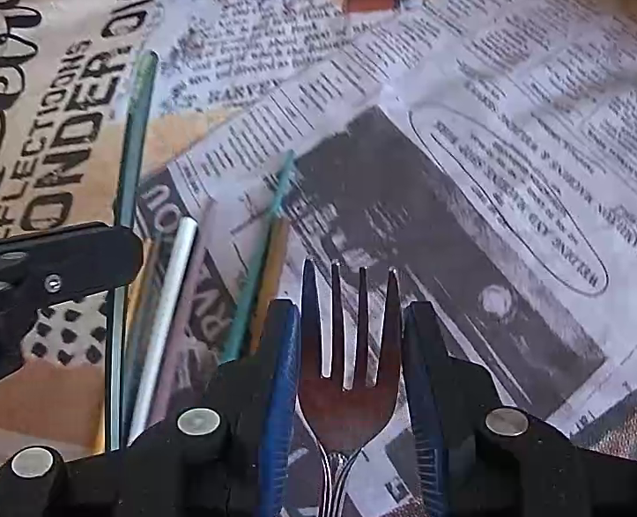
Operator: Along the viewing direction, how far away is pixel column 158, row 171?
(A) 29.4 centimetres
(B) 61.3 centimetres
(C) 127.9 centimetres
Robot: (A)
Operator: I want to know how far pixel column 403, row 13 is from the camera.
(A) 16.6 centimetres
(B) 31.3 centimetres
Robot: (B)
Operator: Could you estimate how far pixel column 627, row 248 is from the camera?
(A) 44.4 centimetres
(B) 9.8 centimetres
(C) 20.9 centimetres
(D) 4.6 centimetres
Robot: (C)
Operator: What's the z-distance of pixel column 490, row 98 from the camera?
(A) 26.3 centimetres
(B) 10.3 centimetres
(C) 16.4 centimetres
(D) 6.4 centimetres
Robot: (A)
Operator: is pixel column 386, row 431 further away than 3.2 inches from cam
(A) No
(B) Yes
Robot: (B)
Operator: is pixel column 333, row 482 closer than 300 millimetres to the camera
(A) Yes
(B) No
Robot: (A)
